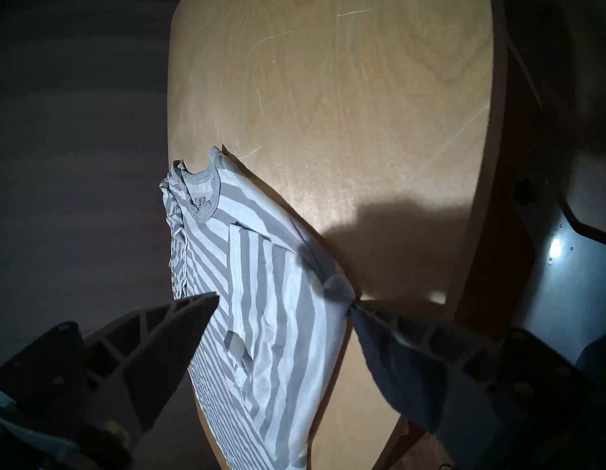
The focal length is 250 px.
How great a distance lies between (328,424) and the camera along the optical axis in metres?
0.148

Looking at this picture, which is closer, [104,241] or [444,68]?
[444,68]

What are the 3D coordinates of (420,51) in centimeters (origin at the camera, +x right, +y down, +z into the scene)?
(4.1, -6.3, 7.5)

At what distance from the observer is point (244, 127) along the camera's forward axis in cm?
19.1

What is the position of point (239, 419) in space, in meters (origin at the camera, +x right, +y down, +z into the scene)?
(-0.085, 0.254, 0.313)

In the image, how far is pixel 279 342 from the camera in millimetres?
171

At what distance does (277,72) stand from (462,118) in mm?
119

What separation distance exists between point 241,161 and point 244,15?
0.121 metres

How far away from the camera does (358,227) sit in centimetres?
11.1

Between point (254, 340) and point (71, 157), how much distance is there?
1030mm

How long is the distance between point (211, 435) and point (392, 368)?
0.849m

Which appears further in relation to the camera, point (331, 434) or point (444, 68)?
point (331, 434)

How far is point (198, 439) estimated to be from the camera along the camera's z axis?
1.582m

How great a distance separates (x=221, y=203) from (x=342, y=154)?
171 millimetres

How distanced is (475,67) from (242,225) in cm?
18.8

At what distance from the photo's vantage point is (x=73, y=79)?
650mm

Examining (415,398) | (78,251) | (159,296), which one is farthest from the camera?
(159,296)

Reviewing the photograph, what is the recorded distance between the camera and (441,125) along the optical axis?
7.5 cm

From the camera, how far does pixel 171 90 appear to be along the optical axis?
1.447 ft

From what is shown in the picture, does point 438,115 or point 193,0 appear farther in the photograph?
point 193,0

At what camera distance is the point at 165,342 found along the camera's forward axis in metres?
0.072

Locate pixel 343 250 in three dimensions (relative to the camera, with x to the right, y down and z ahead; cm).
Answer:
(2.0, 0.7, 12.0)

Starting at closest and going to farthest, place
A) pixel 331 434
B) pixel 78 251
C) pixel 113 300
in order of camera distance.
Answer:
1. pixel 331 434
2. pixel 78 251
3. pixel 113 300
